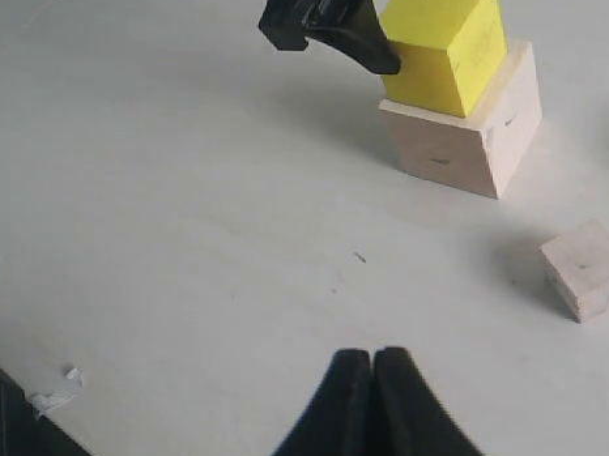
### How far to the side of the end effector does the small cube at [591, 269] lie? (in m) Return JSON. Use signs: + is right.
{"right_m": 0.134}

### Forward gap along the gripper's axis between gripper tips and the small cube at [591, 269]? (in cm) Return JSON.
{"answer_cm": 24.2}

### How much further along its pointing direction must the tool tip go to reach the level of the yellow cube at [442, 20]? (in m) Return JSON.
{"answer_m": 0.302}

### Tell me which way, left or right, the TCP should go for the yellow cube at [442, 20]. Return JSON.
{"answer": "right"}

